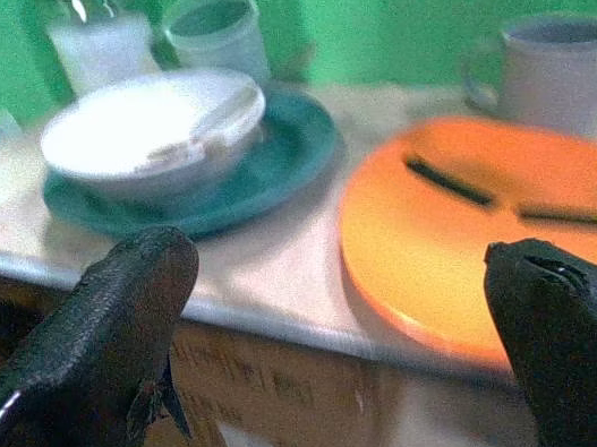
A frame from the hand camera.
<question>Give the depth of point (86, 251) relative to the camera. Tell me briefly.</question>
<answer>The image puts point (86, 251) at a depth of 318 millimeters.</answer>
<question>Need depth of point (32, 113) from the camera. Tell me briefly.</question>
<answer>The z-distance from the camera to point (32, 113) is 493 millimeters.</answer>
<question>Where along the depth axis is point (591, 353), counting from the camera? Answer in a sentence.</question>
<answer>From the look of it, point (591, 353) is 67 millimeters from the camera.</answer>
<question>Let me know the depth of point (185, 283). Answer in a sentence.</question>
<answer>Relative to the camera, point (185, 283) sits at a depth of 95 millimeters.</answer>
